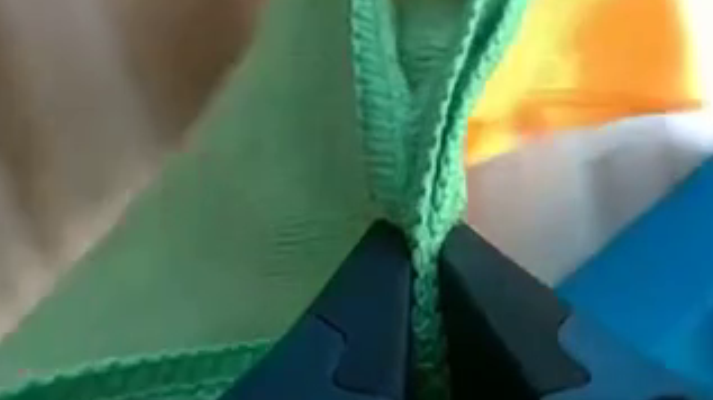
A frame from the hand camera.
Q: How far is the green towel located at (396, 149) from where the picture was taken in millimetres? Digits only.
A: 101
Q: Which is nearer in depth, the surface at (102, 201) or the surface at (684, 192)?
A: surface at (102, 201)
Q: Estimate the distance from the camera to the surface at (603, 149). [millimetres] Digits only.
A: 339
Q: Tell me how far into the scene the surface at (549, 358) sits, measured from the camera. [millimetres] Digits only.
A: 67
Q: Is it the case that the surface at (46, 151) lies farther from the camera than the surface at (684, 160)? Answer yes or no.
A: no
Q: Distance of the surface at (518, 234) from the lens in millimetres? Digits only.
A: 323
